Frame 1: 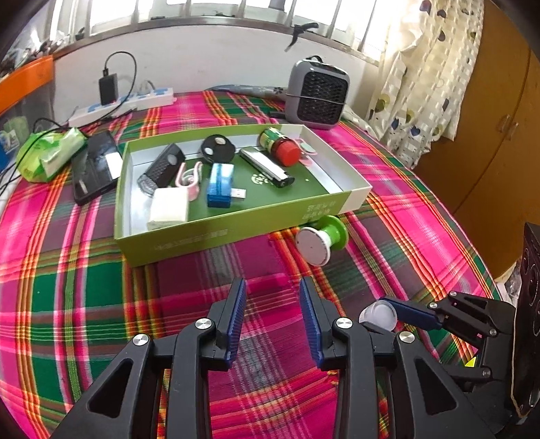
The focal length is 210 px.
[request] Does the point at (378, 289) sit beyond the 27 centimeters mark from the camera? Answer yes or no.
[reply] no
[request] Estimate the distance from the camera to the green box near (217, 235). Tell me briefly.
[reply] 15.1 centimeters from the camera.
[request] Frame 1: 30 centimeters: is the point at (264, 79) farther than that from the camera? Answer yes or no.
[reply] yes
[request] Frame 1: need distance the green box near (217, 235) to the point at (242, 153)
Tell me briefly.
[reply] My estimate is 13.4 centimeters.
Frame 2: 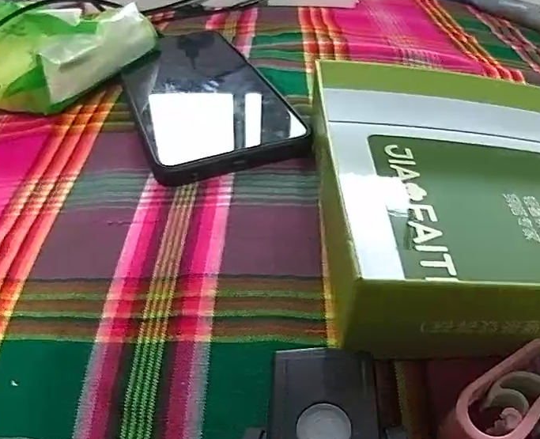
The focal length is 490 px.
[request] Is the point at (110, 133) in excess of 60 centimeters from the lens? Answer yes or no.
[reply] no
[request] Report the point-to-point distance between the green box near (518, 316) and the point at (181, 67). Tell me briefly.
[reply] I get 23.0 centimeters.
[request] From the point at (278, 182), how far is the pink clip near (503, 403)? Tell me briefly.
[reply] Roughly 12.7 centimeters in a straight line.
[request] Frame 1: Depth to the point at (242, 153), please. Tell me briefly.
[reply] Somewhere near 24.8 centimeters.
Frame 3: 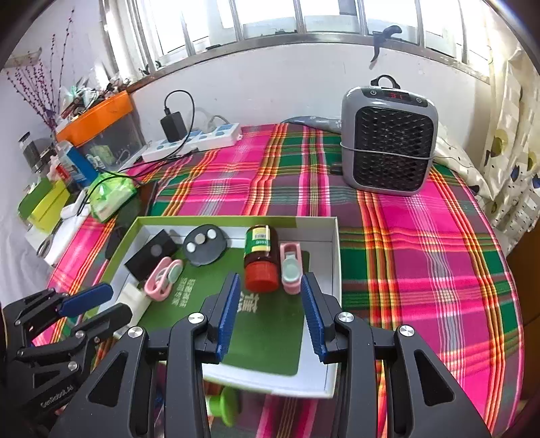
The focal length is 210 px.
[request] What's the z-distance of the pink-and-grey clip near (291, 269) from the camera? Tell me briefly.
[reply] Looks like 16.3 centimeters.
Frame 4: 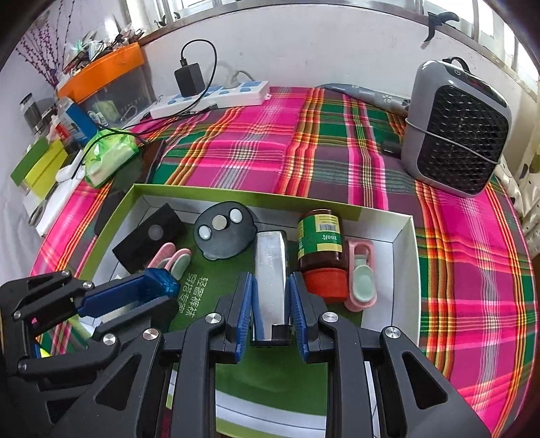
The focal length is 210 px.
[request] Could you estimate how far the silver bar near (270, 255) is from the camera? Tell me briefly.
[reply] Maybe 12.8 centimeters.
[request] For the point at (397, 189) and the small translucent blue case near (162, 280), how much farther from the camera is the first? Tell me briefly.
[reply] Something like 6.2 centimeters.
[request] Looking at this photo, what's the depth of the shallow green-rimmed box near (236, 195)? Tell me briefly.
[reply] The shallow green-rimmed box near (236, 195) sits about 14.5 centimeters away.
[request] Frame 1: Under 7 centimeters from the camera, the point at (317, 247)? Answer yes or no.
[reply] no
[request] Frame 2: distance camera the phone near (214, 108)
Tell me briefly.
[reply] Somewhere near 23.9 centimeters.
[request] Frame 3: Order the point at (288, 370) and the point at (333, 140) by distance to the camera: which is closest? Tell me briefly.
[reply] Closer: the point at (288, 370)
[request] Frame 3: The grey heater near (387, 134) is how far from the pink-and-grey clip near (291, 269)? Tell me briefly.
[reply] I'd say 17.0 centimeters.
